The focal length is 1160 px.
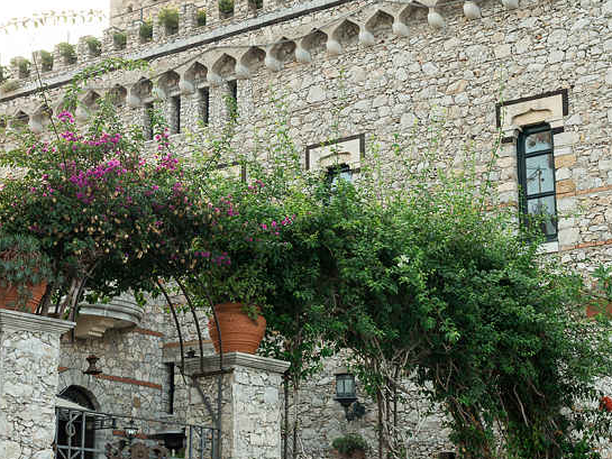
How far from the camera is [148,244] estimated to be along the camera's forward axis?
1006 centimetres

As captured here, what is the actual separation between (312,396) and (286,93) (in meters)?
4.59

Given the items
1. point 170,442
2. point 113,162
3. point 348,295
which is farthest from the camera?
point 170,442

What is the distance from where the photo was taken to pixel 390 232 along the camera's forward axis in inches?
477

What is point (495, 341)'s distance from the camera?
41.7ft

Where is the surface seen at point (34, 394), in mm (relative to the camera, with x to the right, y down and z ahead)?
(-2128, 1293, 9023)

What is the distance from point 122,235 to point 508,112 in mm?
7492

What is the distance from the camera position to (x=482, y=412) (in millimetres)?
13251

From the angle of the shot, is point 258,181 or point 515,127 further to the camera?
point 515,127

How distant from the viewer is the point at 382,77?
16.9 metres

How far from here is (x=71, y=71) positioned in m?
19.8

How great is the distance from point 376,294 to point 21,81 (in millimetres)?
10877

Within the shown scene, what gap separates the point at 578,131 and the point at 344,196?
4433 millimetres

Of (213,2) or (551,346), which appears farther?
(213,2)

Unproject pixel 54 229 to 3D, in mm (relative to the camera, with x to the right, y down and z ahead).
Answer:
(-2095, 0, 9586)

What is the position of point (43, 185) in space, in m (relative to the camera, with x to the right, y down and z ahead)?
(-2.25, -0.37, 9.84)

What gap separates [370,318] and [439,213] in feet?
6.21

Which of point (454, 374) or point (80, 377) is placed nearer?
point (454, 374)

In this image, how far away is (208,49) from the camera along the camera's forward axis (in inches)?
719

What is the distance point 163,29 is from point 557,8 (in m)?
6.63

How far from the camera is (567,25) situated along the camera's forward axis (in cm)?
1556

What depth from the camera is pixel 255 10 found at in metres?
18.1

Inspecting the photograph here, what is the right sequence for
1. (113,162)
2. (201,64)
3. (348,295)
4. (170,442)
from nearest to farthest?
(113,162)
(348,295)
(170,442)
(201,64)
